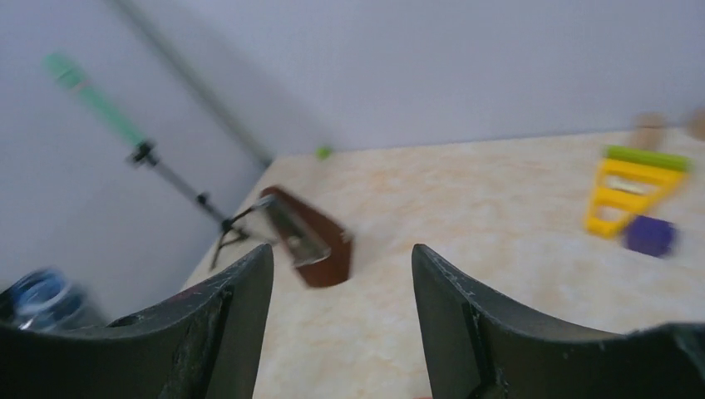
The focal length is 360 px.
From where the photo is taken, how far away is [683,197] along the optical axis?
444mm

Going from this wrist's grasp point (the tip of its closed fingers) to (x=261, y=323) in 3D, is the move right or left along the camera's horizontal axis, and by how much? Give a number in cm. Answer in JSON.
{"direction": "left", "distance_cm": 2.9}

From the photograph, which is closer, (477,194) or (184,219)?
(477,194)

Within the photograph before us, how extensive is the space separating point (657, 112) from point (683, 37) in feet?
0.370

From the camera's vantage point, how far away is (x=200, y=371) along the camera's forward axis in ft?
0.251

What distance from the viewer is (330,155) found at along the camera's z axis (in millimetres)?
936

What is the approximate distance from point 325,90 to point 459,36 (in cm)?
31.9

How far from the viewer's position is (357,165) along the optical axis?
2.773 ft

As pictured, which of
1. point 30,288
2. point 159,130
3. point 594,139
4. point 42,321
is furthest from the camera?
point 159,130

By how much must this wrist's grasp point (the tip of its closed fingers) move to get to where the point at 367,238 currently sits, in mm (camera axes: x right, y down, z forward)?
(31, 49, 525)

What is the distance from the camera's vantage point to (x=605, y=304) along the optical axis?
41.2 centimetres

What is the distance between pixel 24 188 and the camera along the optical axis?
0.698 m

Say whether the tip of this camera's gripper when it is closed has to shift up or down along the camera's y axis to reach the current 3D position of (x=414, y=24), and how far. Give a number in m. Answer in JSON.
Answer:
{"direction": "up", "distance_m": 0.305}

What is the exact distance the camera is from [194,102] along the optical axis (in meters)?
0.954

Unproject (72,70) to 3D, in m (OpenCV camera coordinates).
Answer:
(-0.506, -0.238, 0.642)

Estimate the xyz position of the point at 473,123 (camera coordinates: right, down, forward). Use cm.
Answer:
(22.8, -14.9, 67.9)

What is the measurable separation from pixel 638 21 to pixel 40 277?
2.371ft

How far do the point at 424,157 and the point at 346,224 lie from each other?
0.211m

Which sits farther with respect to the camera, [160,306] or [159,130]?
[159,130]

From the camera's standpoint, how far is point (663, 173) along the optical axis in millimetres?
461

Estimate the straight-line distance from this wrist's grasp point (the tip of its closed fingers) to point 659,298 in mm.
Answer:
426

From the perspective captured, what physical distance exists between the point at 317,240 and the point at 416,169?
267 millimetres

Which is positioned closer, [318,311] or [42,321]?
[42,321]

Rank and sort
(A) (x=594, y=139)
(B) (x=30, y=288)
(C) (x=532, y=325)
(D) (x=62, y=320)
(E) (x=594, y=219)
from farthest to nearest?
1. (A) (x=594, y=139)
2. (E) (x=594, y=219)
3. (B) (x=30, y=288)
4. (D) (x=62, y=320)
5. (C) (x=532, y=325)

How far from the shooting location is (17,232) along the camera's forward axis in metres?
0.690

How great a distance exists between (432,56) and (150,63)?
0.688m

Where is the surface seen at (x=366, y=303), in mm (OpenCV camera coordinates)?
(22, 164, 580)
